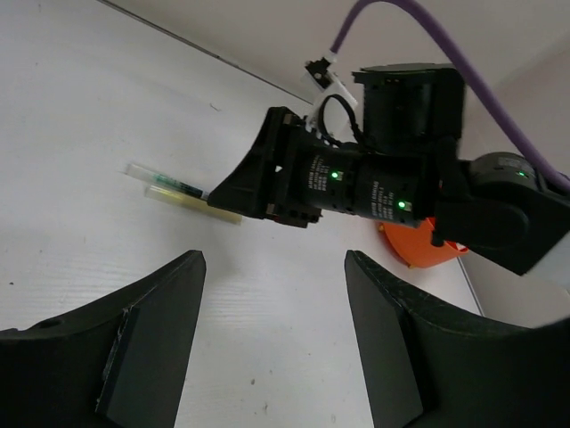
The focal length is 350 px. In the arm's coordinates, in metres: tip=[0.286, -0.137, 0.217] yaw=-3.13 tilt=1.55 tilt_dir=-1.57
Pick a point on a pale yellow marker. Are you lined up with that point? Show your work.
Pale yellow marker: pixel (158, 193)
Spot straight below the gripper: (129, 366)
Gap right in the picture: about -0.017 m, after correcting for the viewing angle (in raw pixels, the point is right of the landing spot)
Gap up in the picture: about 0.178 m
Picture right, in the arm's axes = (cos(yaw), sin(yaw)) = (cos(-3.13), sin(-3.13)) = (-1.000, -0.012)
Picture up, in the arm's axes = (-sin(yaw), cos(yaw)) = (0.012, -1.000)
Move = gap right * picture right + gap up * picture up = -0.017 * (-1.000, -0.012) + 0.178 * (0.012, -1.000) = (0.019, -0.178) m
New position = tip + move = (0.286, -0.137) + (0.019, -0.178) = (0.305, -0.315) m
Length of the move = sqrt(0.019^2 + (-0.178)^2) = 0.179 m
Lined up (within 0.02 m)? 0.179 >= 0.02, so no
